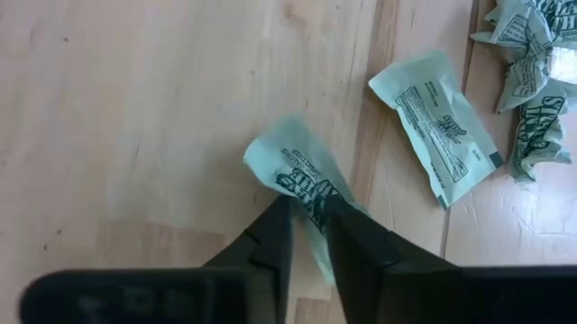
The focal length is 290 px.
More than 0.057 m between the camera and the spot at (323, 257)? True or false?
true

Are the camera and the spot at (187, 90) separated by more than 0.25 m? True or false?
false

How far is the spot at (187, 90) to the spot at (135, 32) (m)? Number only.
0.027

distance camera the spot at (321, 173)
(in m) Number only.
0.105

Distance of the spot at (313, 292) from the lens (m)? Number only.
0.110

